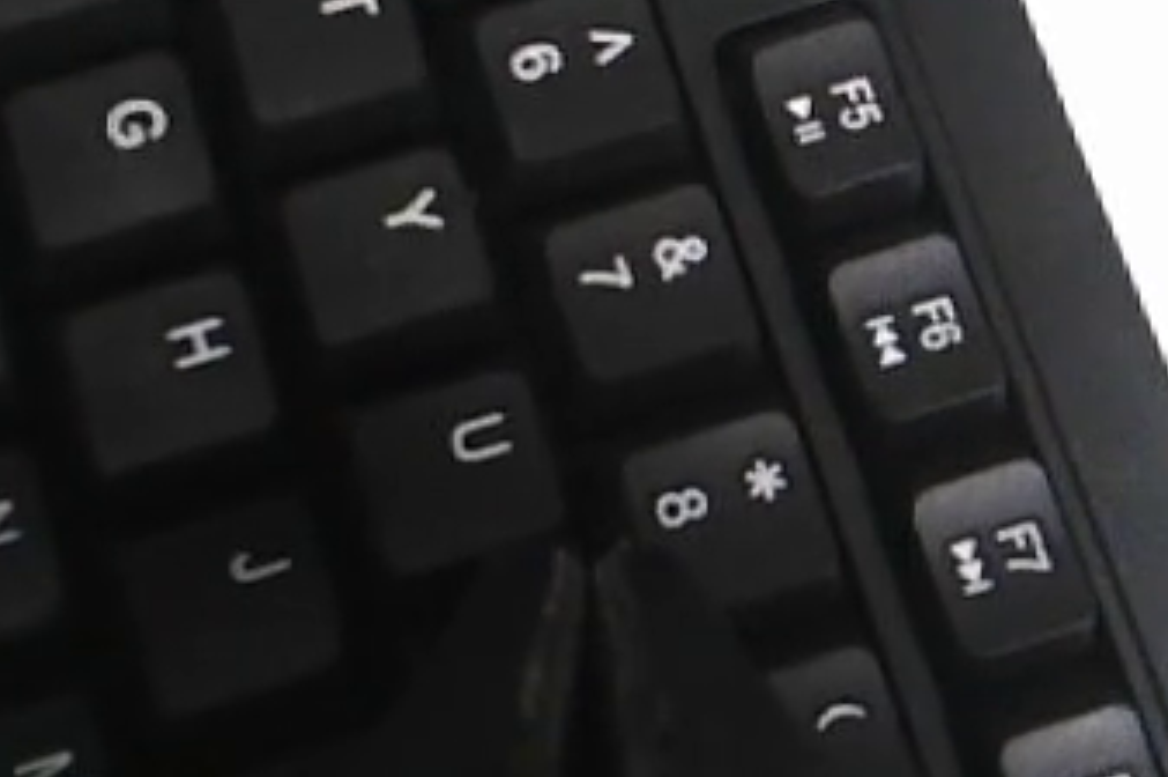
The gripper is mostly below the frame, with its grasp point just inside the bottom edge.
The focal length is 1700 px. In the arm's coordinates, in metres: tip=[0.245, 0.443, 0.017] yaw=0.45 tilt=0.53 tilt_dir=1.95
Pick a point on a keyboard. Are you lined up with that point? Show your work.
Keyboard: pixel (209, 81)
Spot straight below the gripper: (581, 750)
Gap right in the picture ≈ -0.031 m
Gap up in the picture ≈ 0.051 m
Picture right, in the arm's axes = (cos(yaw), sin(yaw)) = (cos(0.45), sin(0.45)) = (0.900, 0.435)
Picture up, in the arm's axes = (-sin(yaw), cos(yaw)) = (-0.435, 0.900)
Move = gap right × picture right + gap up × picture up = -0.031 × (0.900, 0.435) + 0.051 × (-0.435, 0.900) = (-0.050, 0.032) m
Target = tip + move = (0.245, 0.443) + (-0.050, 0.032) = (0.195, 0.475) m
Distance to move = √((-0.050)² + 0.032²) = 0.059 m
Lined up (within 0.02 m)? 0.059 ≥ 0.02, so no
